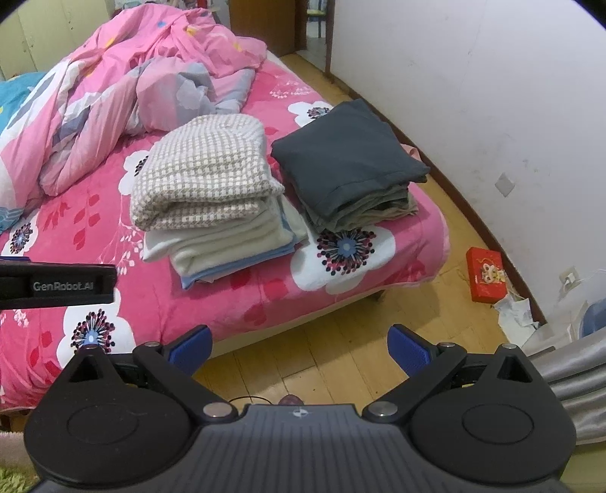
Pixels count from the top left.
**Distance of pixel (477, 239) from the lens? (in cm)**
124.1 cm.

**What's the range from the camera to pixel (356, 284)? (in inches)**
25.8 in.

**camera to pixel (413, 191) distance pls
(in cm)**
66.1 cm.

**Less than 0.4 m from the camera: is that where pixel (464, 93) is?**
No.

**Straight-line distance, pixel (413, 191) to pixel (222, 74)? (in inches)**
33.5 in.

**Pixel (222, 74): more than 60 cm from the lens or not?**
Yes.

